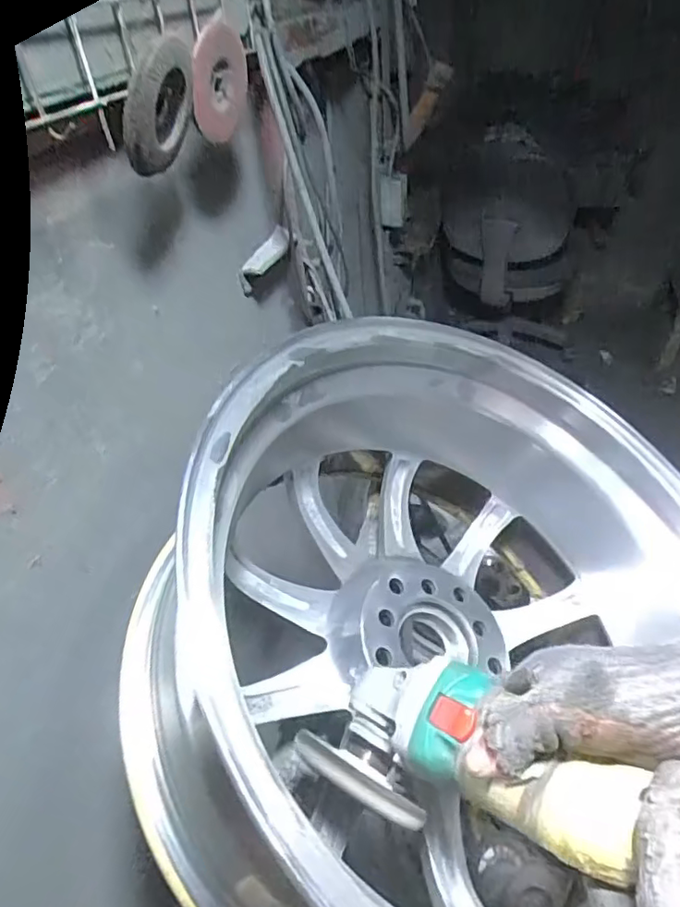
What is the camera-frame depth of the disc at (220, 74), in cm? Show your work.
Edge pixels: (220, 18), (220, 144)
True span across the line of sight ≈ 11.6 cm
Apparent span = 144 - 18 = 126 px
Focal length ≈ 580 px
Distance from the camera = focal length · true span / apparent span = 580 · 11.6 / 126 = 53.4 cm
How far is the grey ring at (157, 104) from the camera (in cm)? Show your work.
Edge pixels: (156, 37), (156, 175)
True span across the line of sight ≈ 10.5 cm
Apparent span = 175 - 37 = 138 px
Distance from the camera = focal length · true span / apparent span = 580 · 10.5 / 138 = 44.1 cm
